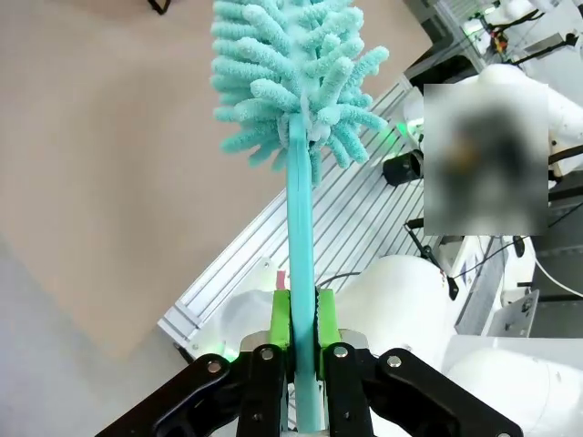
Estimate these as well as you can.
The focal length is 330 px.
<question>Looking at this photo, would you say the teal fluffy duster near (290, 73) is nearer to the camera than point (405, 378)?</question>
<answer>no</answer>
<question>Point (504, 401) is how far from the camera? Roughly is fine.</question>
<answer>22 cm</answer>
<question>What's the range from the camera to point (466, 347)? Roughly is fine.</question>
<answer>59 cm</answer>
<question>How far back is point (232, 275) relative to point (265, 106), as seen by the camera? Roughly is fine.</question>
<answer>50 cm</answer>
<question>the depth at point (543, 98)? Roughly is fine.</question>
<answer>61 cm</answer>
